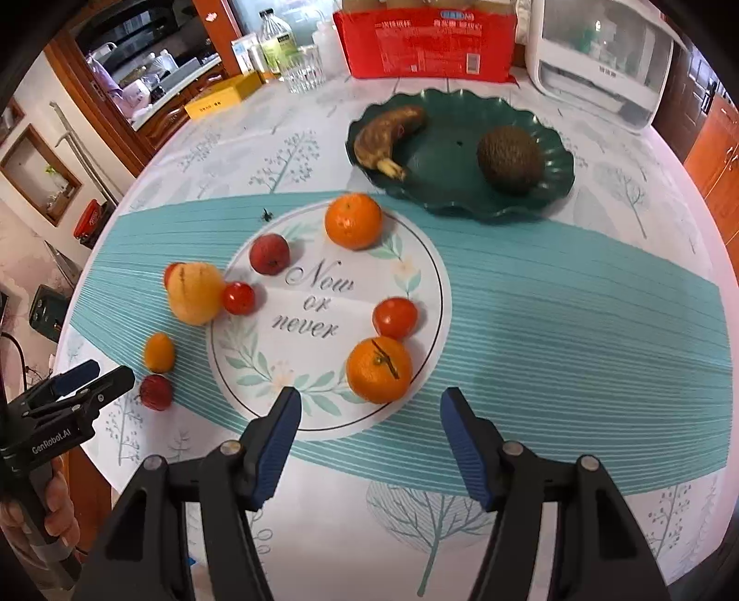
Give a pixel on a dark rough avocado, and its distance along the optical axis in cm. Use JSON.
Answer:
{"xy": [508, 159], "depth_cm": 17.8}

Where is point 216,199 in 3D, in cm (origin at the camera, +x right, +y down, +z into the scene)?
(-19.0, -14.7, 28.8)

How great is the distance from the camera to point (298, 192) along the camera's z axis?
263mm

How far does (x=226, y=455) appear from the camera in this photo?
6.8 cm

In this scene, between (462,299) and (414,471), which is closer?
(414,471)

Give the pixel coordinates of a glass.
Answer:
(303, 69)

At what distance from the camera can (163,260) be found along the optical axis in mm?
266

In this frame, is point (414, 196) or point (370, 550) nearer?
point (370, 550)

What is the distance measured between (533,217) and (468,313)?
0.118 metres

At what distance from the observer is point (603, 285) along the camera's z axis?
178 millimetres

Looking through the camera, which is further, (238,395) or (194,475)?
(238,395)

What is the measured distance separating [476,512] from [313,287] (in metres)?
0.200

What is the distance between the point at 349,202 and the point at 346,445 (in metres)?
0.171

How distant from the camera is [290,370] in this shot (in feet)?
0.636

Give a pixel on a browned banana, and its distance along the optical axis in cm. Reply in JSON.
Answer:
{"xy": [385, 134], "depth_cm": 22.1}

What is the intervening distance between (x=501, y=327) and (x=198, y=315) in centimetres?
22.5

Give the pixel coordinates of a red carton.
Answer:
[429,41]

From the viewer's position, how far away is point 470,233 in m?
0.213

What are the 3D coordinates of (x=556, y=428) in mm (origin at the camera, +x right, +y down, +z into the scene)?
(125, 74, 150)

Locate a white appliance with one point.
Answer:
[605, 60]

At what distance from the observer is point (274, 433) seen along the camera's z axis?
0.082 meters

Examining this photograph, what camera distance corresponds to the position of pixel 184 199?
1.009ft

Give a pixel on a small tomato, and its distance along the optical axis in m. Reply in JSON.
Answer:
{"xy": [238, 298], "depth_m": 0.200}
